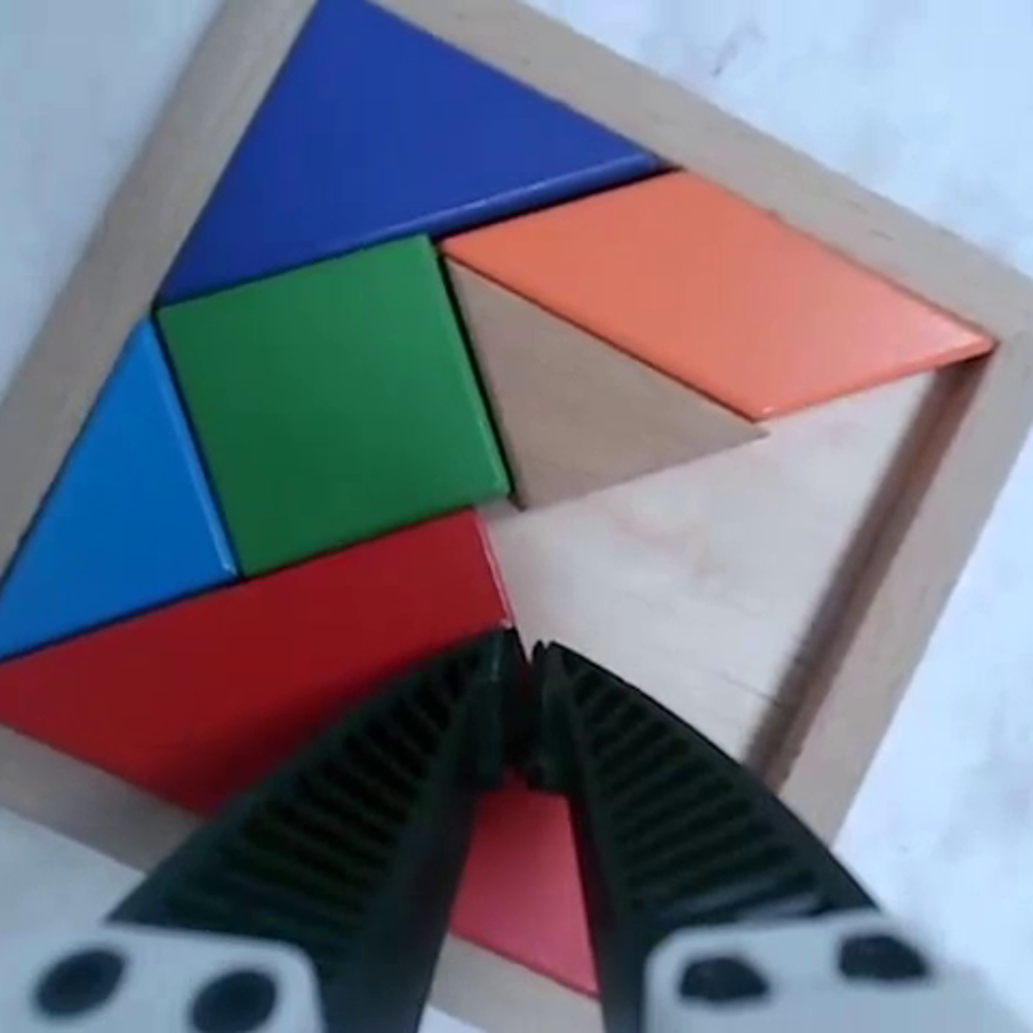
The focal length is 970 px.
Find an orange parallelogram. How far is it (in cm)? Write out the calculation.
Position in the image: (709, 291)
Endpoints: (673, 377), (761, 212)
Span in the image = sqrt((761 - 673)^2 + (377 - 212)^2) = 187 px
Real span: about 2.8 cm
Depth = focal length * real span / span in the image = 970 * 2.8 / 187 = 14.5 cm
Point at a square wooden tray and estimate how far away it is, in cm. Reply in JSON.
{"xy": [935, 519], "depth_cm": 14.3}
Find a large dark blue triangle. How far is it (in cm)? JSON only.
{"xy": [388, 140], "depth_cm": 13.9}
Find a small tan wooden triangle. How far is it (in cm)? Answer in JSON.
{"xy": [579, 412], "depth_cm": 13.8}
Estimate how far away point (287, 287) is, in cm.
13.5
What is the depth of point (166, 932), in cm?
7.9
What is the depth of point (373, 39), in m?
0.139
